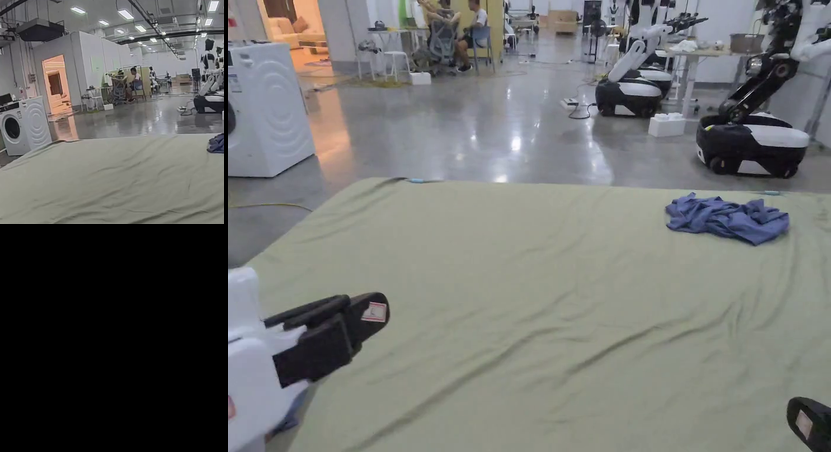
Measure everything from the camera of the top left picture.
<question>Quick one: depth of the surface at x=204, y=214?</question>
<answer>42.2 cm, roughly.</answer>
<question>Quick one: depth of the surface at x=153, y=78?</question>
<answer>776.2 cm, roughly.</answer>
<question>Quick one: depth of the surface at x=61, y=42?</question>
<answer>778.6 cm, roughly.</answer>
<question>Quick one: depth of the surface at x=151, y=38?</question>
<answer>790.3 cm, roughly.</answer>
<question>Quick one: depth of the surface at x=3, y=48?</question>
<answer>772.7 cm, roughly.</answer>
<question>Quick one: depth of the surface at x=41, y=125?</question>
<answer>325.9 cm, roughly.</answer>
